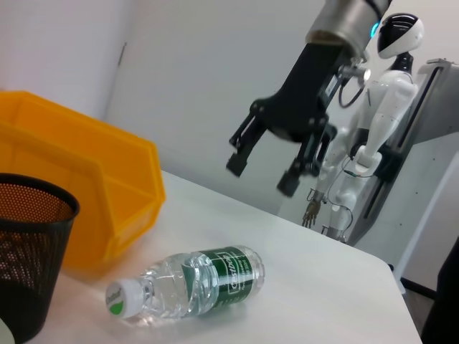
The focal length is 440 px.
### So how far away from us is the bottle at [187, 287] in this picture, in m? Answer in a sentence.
From the viewpoint of this photo, the bottle at [187, 287] is 0.395 m away.

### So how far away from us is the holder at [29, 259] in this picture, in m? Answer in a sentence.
From the viewpoint of this photo, the holder at [29, 259] is 0.304 m away.

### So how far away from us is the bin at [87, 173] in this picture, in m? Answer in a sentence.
From the viewpoint of this photo, the bin at [87, 173] is 0.398 m away.

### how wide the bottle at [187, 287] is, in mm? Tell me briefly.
In reality, the bottle at [187, 287] is 60 mm wide.

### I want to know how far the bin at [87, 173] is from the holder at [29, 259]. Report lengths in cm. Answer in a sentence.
The actual distance between the bin at [87, 173] and the holder at [29, 259] is close to 11.1 cm.

